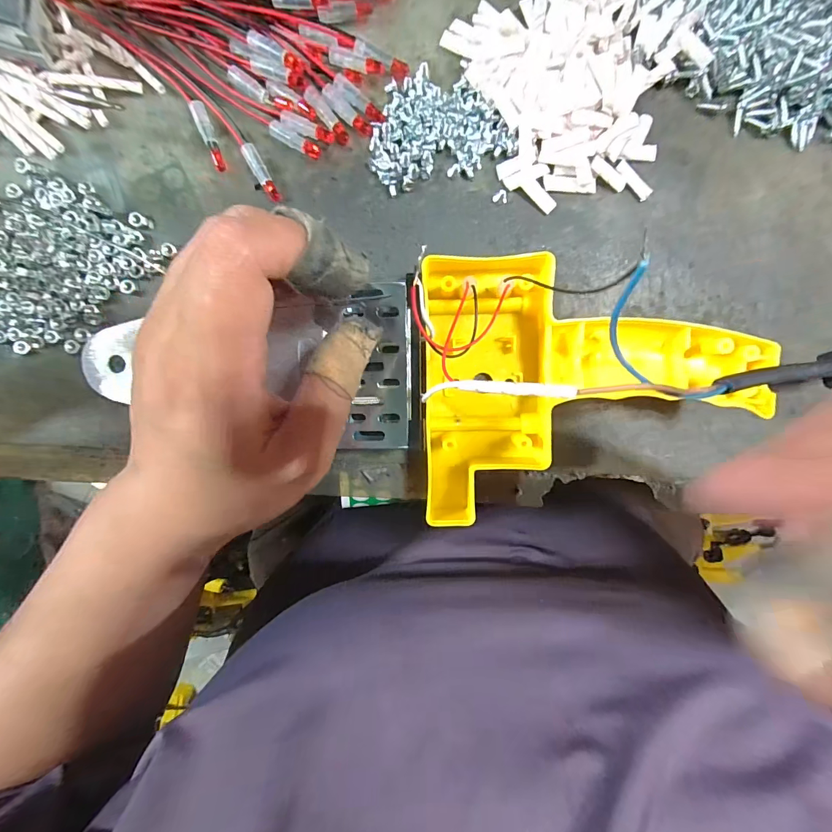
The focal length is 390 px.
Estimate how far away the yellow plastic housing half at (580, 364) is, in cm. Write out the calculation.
Opposite edges: (424, 361), (780, 361)
Physical size ≈ 17.3 cm
Size in the image = 780 - 424 = 356 px
Depth = focal length × physical size / size in the image = 390 × 17.3 / 356 = 19.0 cm
